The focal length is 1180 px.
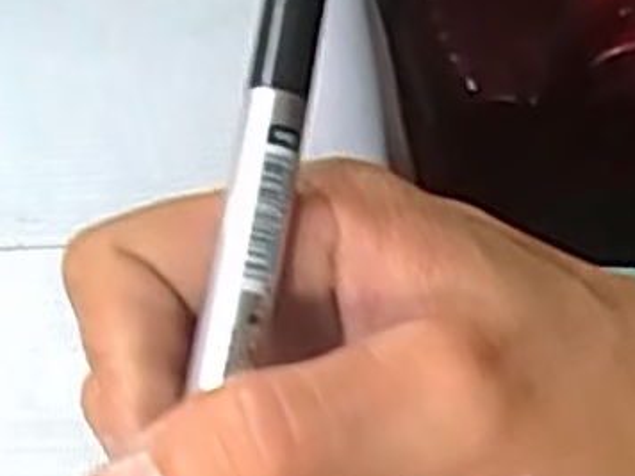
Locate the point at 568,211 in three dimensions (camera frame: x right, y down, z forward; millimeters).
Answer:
(192, -20, 929)

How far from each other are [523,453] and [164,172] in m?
0.166

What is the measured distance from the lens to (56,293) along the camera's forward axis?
27.5cm

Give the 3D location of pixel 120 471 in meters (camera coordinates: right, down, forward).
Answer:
(-0.027, 0.033, 0.161)

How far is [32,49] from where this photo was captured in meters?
0.344

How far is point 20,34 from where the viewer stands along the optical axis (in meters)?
0.350

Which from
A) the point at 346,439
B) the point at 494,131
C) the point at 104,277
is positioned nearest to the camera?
the point at 346,439

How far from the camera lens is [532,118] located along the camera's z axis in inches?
33.70

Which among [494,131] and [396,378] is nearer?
[396,378]

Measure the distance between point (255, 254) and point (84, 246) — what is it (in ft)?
0.094

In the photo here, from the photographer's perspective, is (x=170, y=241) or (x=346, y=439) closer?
(x=346, y=439)

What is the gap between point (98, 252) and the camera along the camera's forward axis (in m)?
0.180

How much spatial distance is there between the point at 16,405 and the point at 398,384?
0.124 meters

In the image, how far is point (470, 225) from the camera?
18.6 cm

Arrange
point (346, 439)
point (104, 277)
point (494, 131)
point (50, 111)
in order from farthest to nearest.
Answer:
1. point (494, 131)
2. point (50, 111)
3. point (104, 277)
4. point (346, 439)

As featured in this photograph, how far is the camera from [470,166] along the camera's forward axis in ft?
2.843

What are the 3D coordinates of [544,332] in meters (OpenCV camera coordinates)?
(0.033, 0.014, 0.173)

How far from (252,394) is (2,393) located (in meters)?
0.119

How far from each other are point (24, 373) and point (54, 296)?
2.1cm

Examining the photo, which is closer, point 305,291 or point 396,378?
point 396,378

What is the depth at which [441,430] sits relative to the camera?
0.520 ft

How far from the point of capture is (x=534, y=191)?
2.970 feet

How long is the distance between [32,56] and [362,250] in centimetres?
19.2
